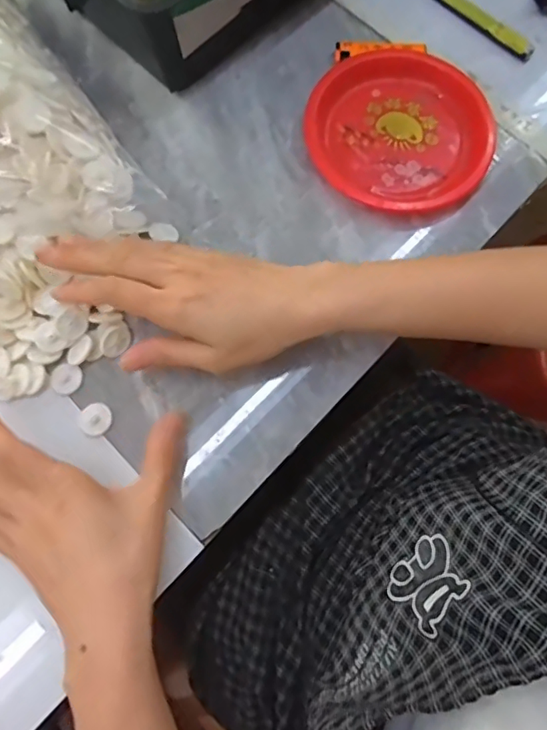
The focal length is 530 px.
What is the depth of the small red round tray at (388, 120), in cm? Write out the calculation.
Opposite edges: (302, 130), (496, 130)
Actual size ≈ 16.0 cm
Apparent size = 496 − 302 = 194 px
Distance = focal length × actual size / apparent size = 530 × 16.0 / 194 = 43.7 cm
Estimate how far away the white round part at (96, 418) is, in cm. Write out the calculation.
Opposite edges: (95, 402), (95, 437)
Actual size ≈ 2.4 cm
Apparent size = 437 − 402 = 35 px
Distance = focal length × actual size / apparent size = 530 × 2.4 / 35 = 36.3 cm
